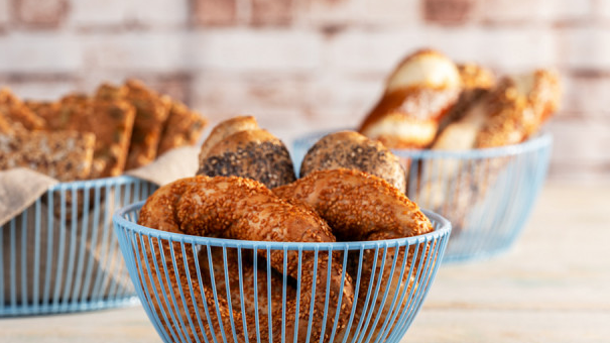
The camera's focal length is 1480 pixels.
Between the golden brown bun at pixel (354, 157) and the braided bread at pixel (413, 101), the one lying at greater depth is the braided bread.
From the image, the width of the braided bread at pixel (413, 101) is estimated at 2 inches.
